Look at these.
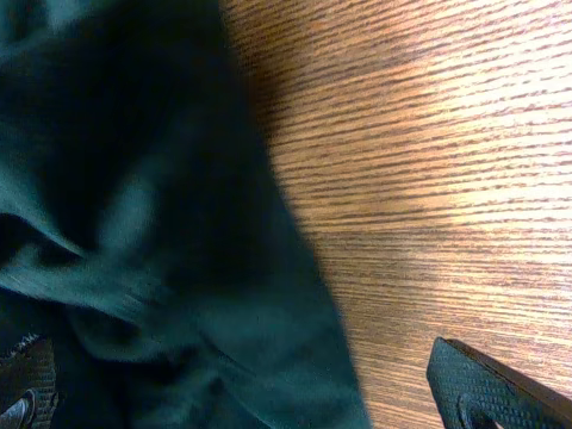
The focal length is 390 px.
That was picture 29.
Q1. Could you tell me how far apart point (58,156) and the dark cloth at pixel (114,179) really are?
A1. About 20 mm apart.

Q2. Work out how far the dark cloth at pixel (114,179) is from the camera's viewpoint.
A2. Somewhere near 138 mm.

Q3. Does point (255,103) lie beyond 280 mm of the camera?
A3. No.

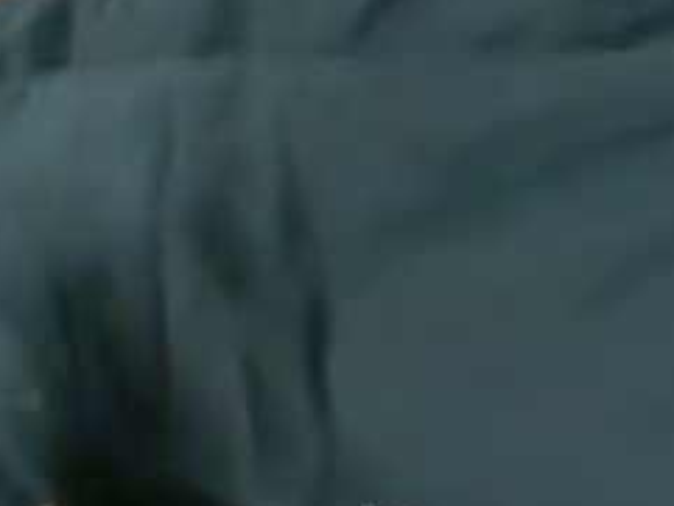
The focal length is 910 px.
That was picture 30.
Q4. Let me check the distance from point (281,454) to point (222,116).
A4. Around 90 mm, point to point.

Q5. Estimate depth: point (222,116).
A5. Around 244 mm.

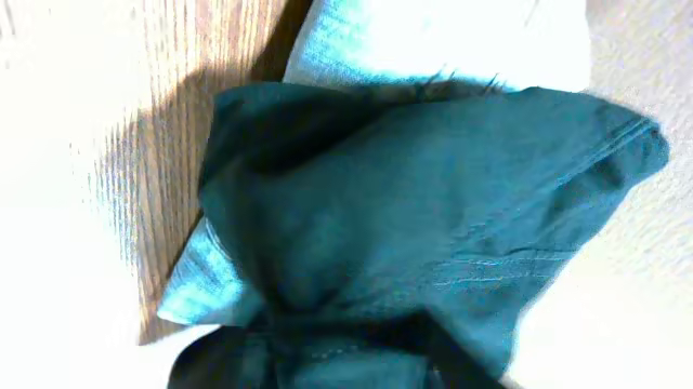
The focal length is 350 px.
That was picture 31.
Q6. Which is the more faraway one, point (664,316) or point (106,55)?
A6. Point (664,316) sits farther back.

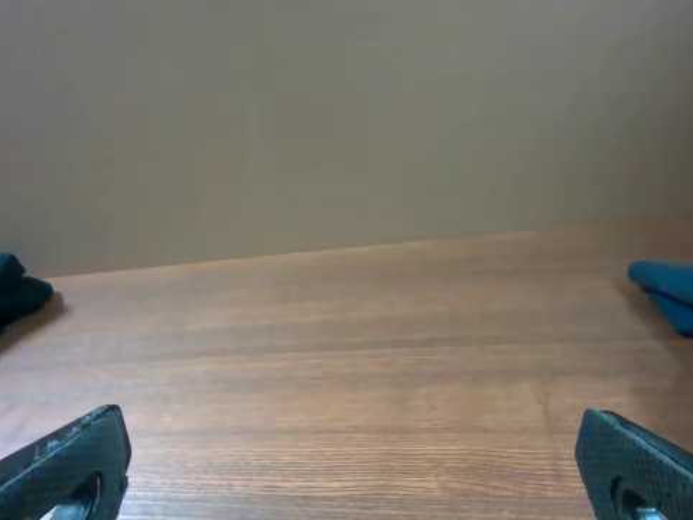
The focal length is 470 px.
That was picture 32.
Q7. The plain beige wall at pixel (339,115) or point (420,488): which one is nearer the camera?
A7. It looks like point (420,488) is nearer.

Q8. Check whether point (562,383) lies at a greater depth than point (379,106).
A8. No.

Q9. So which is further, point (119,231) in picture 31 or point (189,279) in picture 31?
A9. Point (189,279) in picture 31 sits farther back.

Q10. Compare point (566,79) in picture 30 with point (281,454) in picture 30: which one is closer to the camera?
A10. Point (566,79) in picture 30 is nearer the lens.

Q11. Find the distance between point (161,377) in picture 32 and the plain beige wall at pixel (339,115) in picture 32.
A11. Somewhere around 346 mm.

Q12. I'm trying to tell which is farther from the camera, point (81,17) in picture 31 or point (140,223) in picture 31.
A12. Point (140,223) in picture 31, I'd say.

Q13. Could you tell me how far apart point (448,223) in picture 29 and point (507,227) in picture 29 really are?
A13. Roughly 16 mm.

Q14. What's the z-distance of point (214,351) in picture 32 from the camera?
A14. Estimated at 470 mm.

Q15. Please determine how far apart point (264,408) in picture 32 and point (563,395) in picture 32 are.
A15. Around 231 mm.

